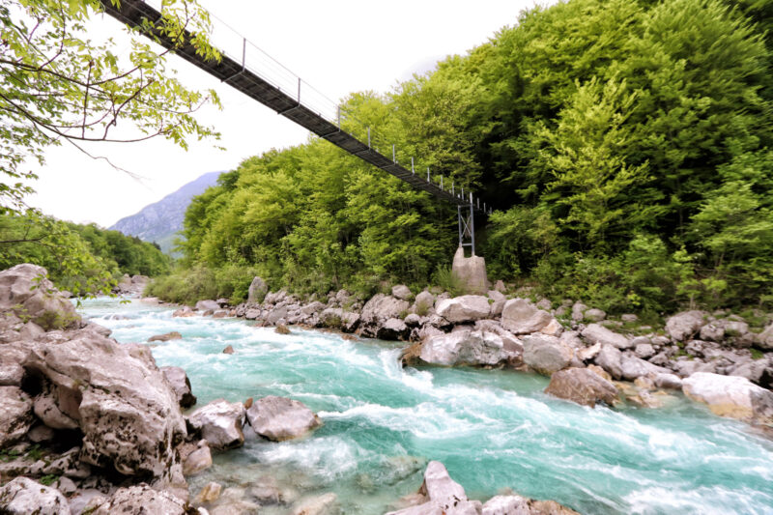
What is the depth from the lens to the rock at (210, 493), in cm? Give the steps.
Edges: (218, 483), (200, 506)
True span across the line of sight ≈ 33.9 cm
Span in pixels = √((218 − 200)² + (506 − 483)²) = 29 px
Focal length ≈ 290 px
Depth = focal length × true span ÷ span in pixels = 290 × 33.9 ÷ 29 = 339.0 cm
